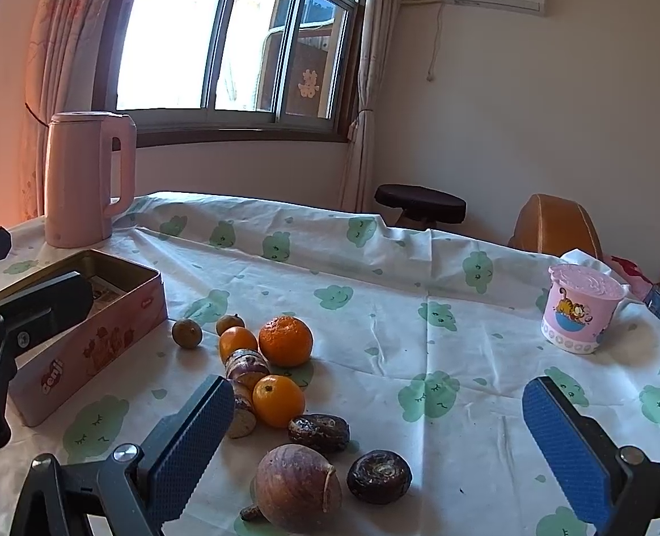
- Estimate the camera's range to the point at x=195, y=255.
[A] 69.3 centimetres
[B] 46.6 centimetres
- B
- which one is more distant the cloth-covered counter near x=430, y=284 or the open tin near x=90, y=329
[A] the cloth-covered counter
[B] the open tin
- A
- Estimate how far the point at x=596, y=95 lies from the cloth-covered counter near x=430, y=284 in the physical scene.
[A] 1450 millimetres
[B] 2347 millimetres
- B
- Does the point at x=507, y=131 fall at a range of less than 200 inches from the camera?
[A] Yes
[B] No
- A
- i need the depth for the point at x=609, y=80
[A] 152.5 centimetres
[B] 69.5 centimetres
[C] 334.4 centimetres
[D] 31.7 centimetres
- A
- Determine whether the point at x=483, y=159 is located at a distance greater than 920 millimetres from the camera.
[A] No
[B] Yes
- B
